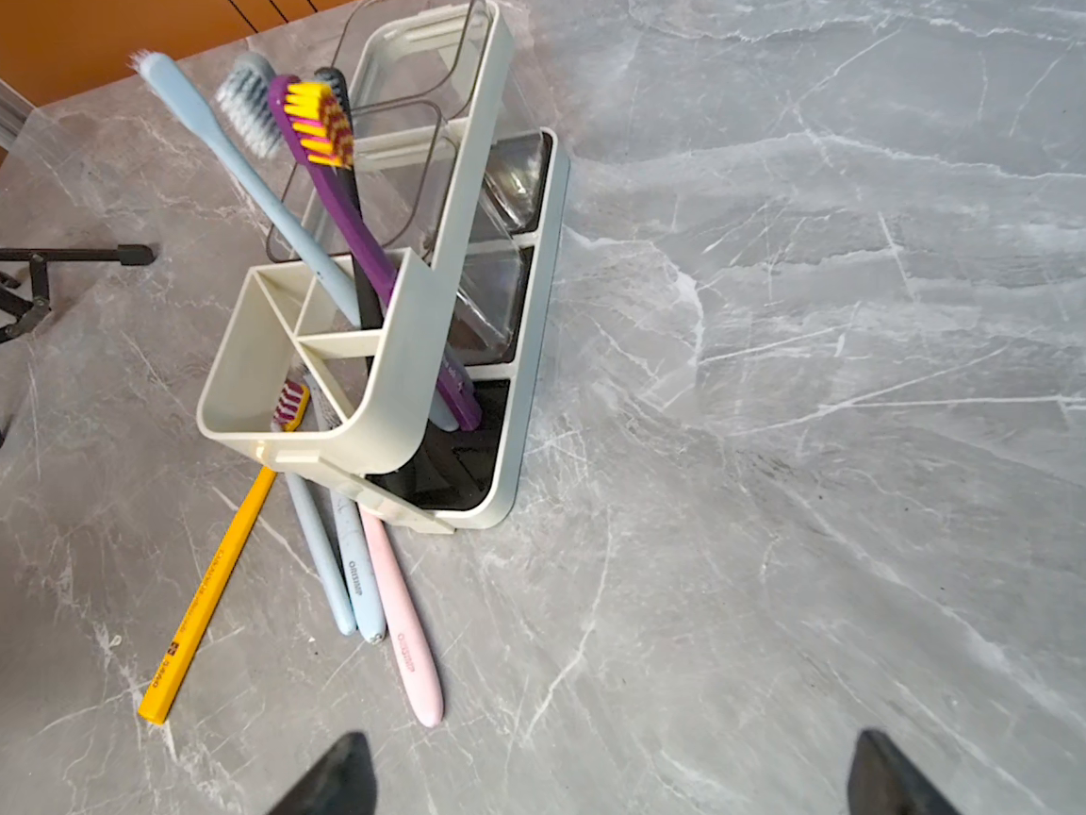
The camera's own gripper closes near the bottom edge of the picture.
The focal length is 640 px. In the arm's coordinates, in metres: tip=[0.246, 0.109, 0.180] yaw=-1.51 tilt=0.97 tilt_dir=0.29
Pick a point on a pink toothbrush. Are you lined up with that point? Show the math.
Pink toothbrush: pixel (412, 646)
Where the gripper would land if lowered straight down: (759, 755)
Gap right in the picture ~ -0.152 m
Gap up in the picture ~ 0.040 m
Picture right, in the arm's axes = (cos(yaw), sin(yaw)) = (cos(-1.51), sin(-1.51)) = (0.061, -0.998)
Picture up, in the arm's axes = (-sin(yaw), cos(yaw)) = (0.998, 0.061)
Move = gap right * picture right + gap up * picture up = -0.152 * (0.061, -0.998) + 0.040 * (0.998, 0.061) = (0.031, 0.154) m
Goal = tip + move = (0.246, 0.109) + (0.031, 0.154) = (0.277, 0.263) m
Distance to move = sqrt(0.031**2 + 0.154**2) = 0.157 m
Lined up (within 0.02 m)? 0.157 >= 0.02, so no
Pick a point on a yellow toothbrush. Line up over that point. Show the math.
Yellow toothbrush: pixel (205, 607)
Where the gripper would land if lowered straight down: (759, 755)
Gap right in the picture ~ -0.287 m
Gap up in the picture ~ 0.065 m
Picture right, in the arm's axes = (cos(yaw), sin(yaw)) = (cos(-1.51), sin(-1.51)) = (0.061, -0.998)
Picture up, in the arm's axes = (-sin(yaw), cos(yaw)) = (0.998, 0.061)
Move = gap right * picture right + gap up * picture up = -0.287 * (0.061, -0.998) + 0.065 * (0.998, 0.061) = (0.047, 0.290) m
Goal = tip + move = (0.246, 0.109) + (0.047, 0.290) = (0.293, 0.399) m
Distance to move = sqrt(0.047**2 + 0.290**2) = 0.294 m
Already lined up (within 0.02 m)? 0.294 >= 0.02, so no
